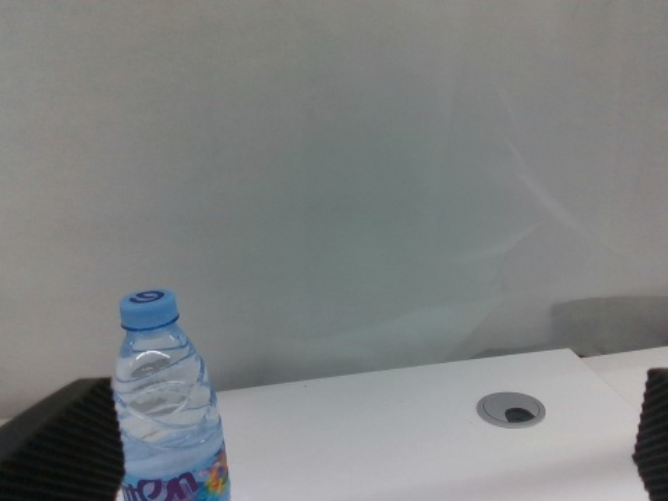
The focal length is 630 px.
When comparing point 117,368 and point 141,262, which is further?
point 141,262

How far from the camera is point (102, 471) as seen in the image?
0.11 m

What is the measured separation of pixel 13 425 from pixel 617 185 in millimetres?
656

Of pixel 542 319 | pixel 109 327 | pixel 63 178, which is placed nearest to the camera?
pixel 63 178

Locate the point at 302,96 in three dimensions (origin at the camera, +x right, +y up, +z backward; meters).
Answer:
(-0.028, 0.138, -0.567)

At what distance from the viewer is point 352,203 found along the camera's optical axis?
603 millimetres

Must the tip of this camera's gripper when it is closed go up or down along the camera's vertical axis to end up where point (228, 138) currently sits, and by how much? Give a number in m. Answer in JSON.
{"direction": "up", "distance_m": 0.132}

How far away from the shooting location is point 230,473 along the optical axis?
18.12 inches

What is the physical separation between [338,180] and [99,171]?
0.21 metres

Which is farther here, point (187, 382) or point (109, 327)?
point (109, 327)

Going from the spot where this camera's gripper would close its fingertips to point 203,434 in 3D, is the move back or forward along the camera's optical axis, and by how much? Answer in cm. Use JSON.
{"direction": "forward", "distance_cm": 25.0}

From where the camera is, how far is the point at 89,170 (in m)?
0.56

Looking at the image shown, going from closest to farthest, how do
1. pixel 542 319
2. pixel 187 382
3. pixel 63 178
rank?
1. pixel 187 382
2. pixel 63 178
3. pixel 542 319

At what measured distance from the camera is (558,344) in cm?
68.9

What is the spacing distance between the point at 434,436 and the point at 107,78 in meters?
0.40

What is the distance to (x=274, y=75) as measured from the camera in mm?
558

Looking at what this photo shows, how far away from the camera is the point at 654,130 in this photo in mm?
637

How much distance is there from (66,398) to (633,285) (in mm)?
691

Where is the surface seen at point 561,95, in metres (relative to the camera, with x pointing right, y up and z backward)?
(0.222, 0.152, -0.609)

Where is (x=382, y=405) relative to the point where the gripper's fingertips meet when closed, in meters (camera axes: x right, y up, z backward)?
(0.030, -0.103, -0.424)

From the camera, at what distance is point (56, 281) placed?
1.904 ft

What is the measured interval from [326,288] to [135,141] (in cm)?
22.1

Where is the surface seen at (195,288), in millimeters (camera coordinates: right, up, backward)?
(-130, -36, -600)

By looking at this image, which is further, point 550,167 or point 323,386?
point 550,167

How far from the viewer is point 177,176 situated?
0.57 meters

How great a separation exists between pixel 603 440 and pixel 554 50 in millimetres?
355

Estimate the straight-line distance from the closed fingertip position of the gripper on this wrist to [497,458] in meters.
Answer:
0.38
